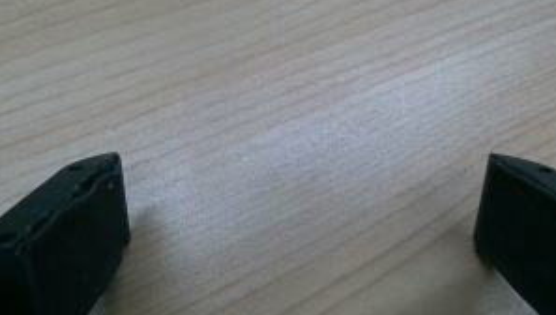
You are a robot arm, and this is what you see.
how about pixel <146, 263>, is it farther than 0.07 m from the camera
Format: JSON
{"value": true}
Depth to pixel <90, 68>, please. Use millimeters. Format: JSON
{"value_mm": 121}
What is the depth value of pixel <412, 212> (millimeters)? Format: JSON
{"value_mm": 105}
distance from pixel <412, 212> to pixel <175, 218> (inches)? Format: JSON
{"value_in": 2.4}
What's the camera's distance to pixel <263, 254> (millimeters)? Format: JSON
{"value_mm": 99}
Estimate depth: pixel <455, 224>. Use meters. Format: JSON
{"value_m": 0.105}
